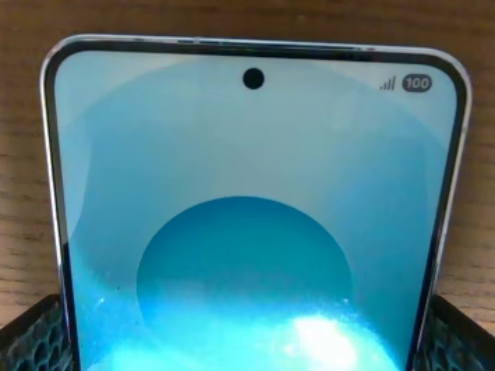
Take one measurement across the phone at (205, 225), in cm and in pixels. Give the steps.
True span ≈ 7.2 cm
Endpoints: (55, 225), (445, 225)
Apparent span = 445 − 55 = 390 px
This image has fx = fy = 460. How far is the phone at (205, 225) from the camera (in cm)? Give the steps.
Depth = focal length × true span ÷ apparent span = 460 × 7.2 ÷ 390 = 8.5 cm
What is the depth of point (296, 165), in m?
0.08
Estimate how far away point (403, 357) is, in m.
0.09
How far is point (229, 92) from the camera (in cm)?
7.5
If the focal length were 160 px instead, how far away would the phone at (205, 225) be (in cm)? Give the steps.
Depth = focal length × true span ÷ apparent span = 160 × 7.2 ÷ 390 = 3.0 cm
